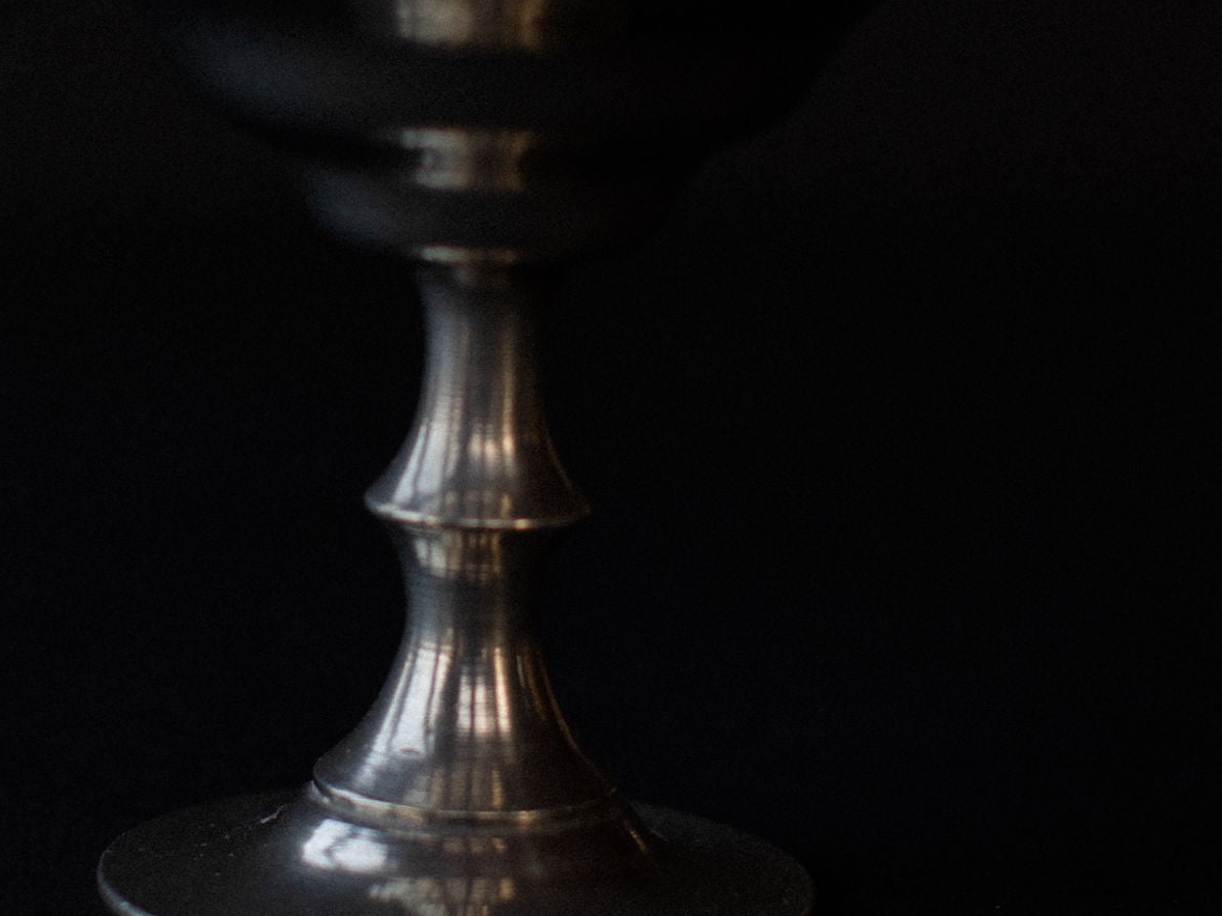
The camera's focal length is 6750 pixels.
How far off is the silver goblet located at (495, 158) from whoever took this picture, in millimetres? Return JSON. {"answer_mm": 580}
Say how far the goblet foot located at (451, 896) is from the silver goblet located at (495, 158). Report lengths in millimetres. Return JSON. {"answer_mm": 67}
